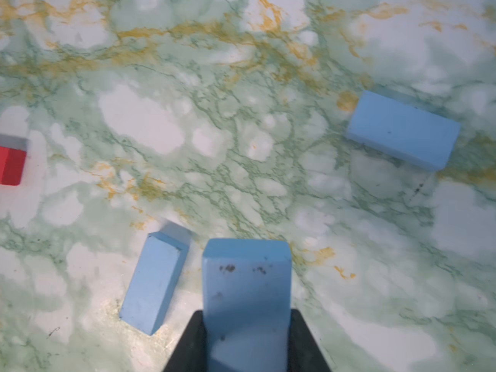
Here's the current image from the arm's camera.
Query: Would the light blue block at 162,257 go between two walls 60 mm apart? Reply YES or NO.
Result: YES
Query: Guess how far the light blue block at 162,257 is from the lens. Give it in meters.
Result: Along the camera's viewing axis, the light blue block at 162,257 is 0.178 m out.
